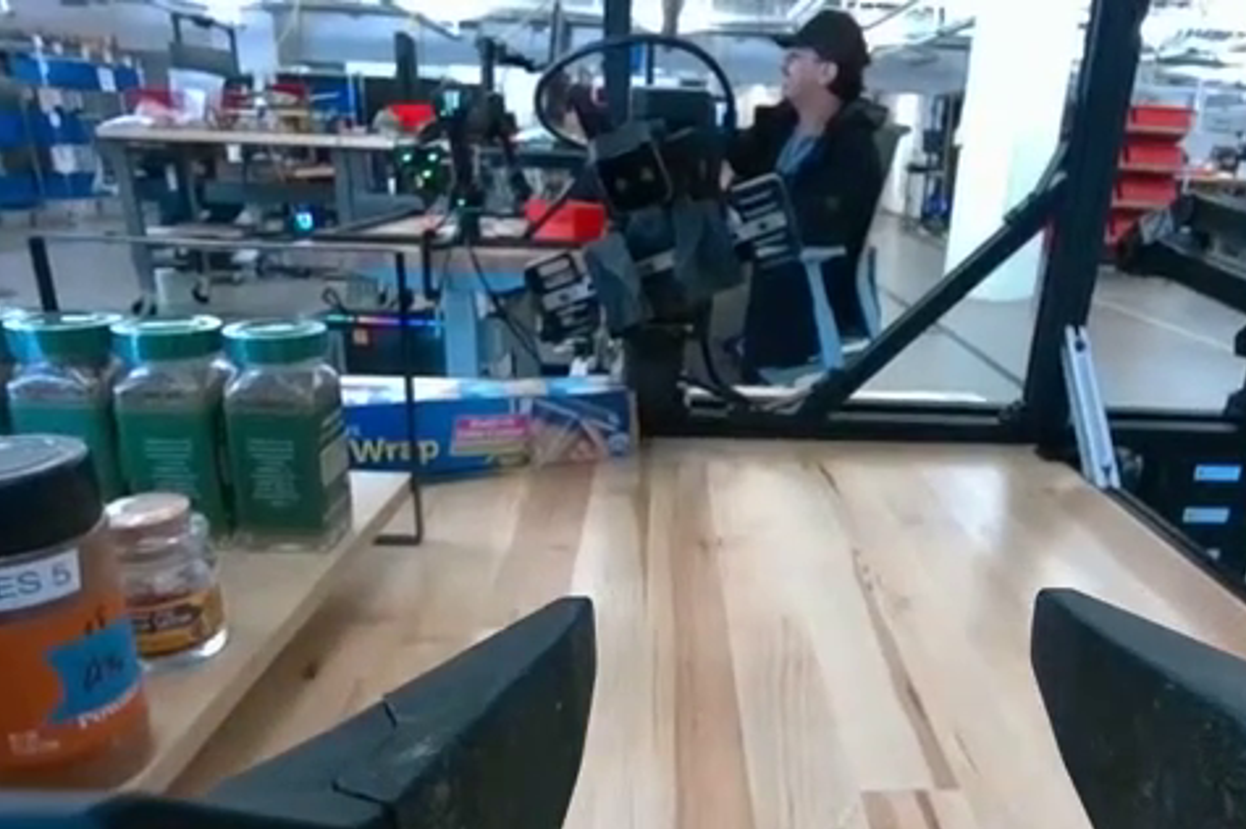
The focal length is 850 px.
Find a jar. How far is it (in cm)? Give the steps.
Pixel: (289, 447)
Endpoints: (276, 322), (297, 549)
Apparent size = √((297 - 276)² + (549 - 322)²) = 228 px
Real size ≈ 11.0 cm
Depth = focal length × real size / apparent size = 850 × 11.0 / 228 = 41.0 cm
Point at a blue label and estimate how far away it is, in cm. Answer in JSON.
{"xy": [95, 665], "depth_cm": 25.1}
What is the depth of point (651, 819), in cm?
32.5
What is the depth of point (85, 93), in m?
3.690
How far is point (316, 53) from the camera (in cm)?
366.3
